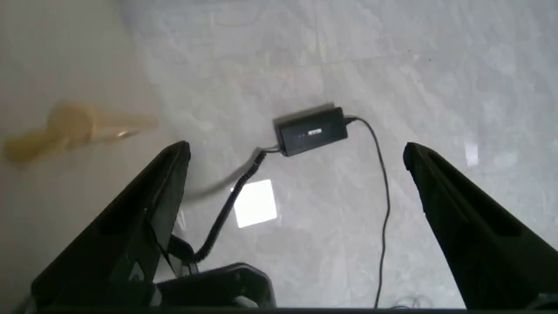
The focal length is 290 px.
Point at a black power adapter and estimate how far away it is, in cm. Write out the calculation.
Pixel: (307, 132)
Opposite edges: (278, 139), (344, 120)
Size in pixels = sqrt((344 - 278)^2 + (139 - 120)^2) = 69 px
Physical size ≈ 21.4 cm
Depth = focal length * physical size / size in pixels = 290 * 21.4 / 69 = 89.9 cm
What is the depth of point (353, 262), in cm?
105.3
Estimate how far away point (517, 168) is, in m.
1.226
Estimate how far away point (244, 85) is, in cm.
82.2
